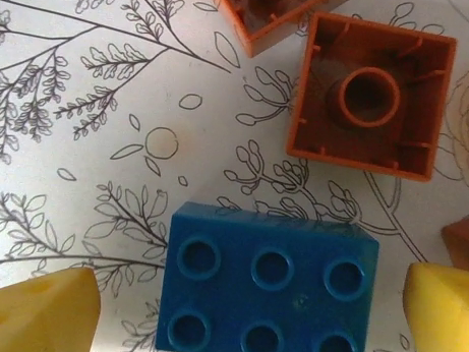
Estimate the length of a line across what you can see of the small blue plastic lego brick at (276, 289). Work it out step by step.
Physical span ≈ 4.6 cm
Endpoints: (164, 274), (371, 303)
Span in pixels = √((371 - 164)² + (303 - 274)²) = 209 px
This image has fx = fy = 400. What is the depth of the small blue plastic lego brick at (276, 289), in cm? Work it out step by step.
Depth = focal length · physical span / span in pixels = 400 · 4.6 / 209 = 8.8 cm
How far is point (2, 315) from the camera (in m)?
0.070
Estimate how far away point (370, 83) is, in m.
0.097
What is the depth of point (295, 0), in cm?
10.6
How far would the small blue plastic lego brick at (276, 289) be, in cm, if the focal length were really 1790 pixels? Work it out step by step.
Depth = focal length · physical span / span in pixels = 1790 · 4.6 / 209 = 39.4 cm
